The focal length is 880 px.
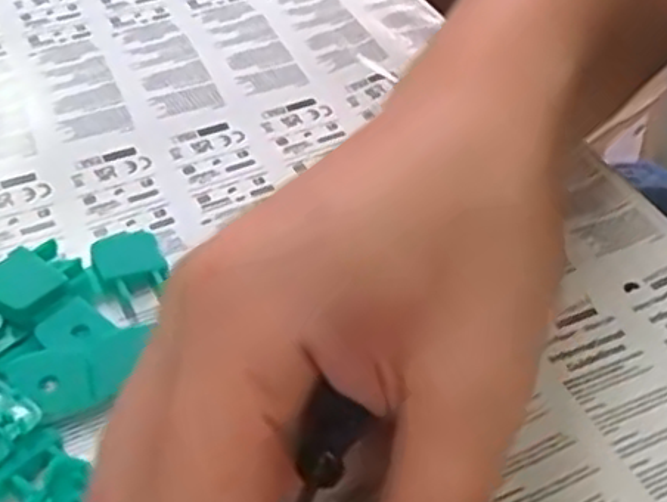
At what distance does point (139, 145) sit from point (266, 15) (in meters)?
0.10

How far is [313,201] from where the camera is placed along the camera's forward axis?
17.5 centimetres

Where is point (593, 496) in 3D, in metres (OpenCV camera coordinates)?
(0.064, 0.060, 0.217)

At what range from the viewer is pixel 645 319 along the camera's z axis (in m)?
0.26

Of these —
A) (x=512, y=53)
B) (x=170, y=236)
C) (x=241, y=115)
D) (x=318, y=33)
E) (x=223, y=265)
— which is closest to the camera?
(x=223, y=265)

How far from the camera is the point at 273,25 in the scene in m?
0.37

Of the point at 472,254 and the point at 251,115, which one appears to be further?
the point at 251,115

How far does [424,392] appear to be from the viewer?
0.17 metres

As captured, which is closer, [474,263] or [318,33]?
[474,263]

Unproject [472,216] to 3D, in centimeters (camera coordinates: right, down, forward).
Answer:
(2.8, -0.7, 17.5)

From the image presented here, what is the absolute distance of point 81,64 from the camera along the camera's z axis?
35.9 centimetres

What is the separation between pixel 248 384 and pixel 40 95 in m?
0.23

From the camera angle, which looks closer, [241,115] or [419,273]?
[419,273]

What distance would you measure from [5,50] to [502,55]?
0.24 m

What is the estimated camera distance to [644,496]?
216mm

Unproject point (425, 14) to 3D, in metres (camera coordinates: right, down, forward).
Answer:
(0.041, -0.105, 0.378)

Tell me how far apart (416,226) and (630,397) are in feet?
0.33

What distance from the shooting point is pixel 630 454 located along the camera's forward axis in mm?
225

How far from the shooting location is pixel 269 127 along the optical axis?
326 mm

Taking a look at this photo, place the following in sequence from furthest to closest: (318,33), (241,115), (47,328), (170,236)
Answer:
(318,33), (241,115), (170,236), (47,328)

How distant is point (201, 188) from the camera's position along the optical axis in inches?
11.91

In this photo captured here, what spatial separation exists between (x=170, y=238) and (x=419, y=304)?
137mm
